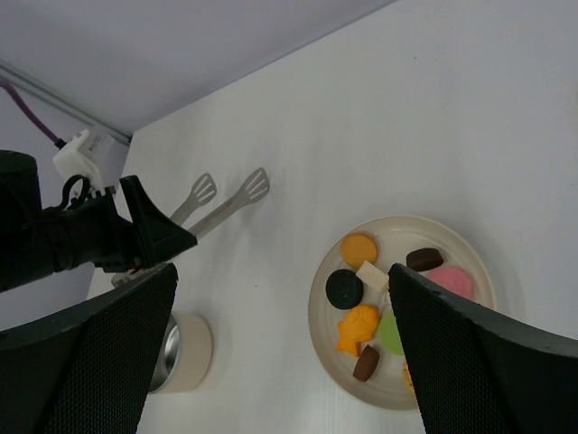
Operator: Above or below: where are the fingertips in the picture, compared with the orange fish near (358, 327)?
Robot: Above
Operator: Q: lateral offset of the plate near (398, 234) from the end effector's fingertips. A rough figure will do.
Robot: 13 centimetres right
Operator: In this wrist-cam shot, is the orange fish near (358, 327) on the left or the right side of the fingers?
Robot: Right
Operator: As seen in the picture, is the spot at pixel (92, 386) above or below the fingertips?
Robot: Below
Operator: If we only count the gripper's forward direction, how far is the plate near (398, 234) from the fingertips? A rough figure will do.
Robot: 16 centimetres
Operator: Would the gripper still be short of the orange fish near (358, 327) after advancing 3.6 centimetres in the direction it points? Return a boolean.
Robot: True
